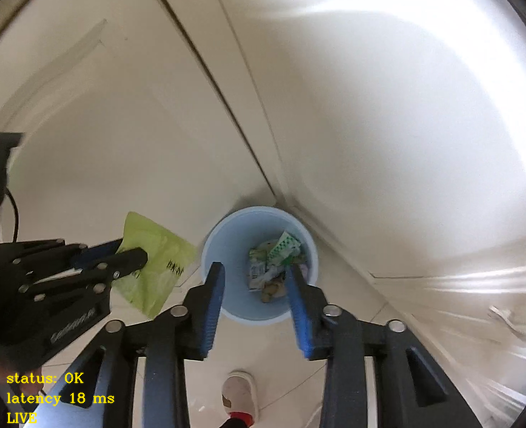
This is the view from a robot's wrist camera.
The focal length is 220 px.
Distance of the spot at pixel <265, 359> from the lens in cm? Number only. 53.5
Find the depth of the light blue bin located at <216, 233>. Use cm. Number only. 48.1
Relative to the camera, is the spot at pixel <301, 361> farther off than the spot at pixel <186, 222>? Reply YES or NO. YES
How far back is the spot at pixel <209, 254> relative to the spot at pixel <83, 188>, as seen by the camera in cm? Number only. 29.2
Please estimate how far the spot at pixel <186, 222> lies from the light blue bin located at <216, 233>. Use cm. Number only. 9.2
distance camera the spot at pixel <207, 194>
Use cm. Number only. 38.6
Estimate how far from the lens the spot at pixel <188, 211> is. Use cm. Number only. 38.5
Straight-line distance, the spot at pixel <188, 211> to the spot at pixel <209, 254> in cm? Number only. 14.0
